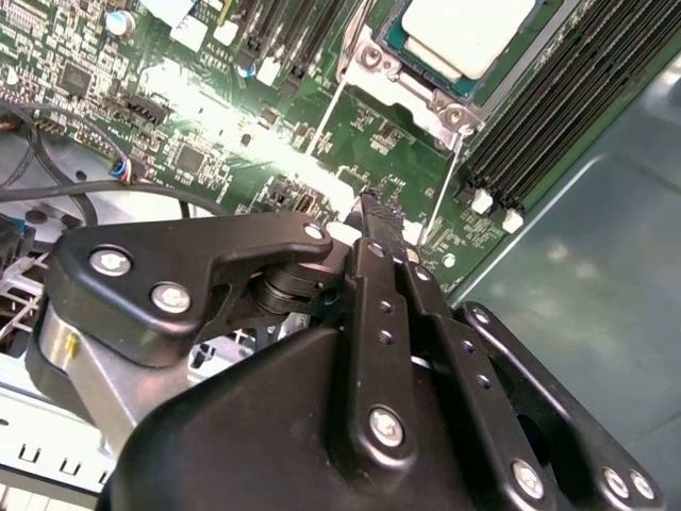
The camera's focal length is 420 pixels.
Prompt: Say whether the spot at (598,194) is located less than 500 mm from the camera that shot this. Answer yes or no.
Response: yes

Prompt: Depth-wise, the spot at (319,383) or the spot at (615,16): which comes first? Use a full sentence.
Response: Between the spot at (319,383) and the spot at (615,16), the one more in the foreground is the spot at (319,383).

Prompt: The spot at (122,331) vs the spot at (112,73): is the first one nearer the camera? Answer yes or no.
Response: yes

Prompt: The spot at (35,346) — depth? Use a full sentence.
Response: Relative to the camera, the spot at (35,346) sits at a depth of 76 mm.

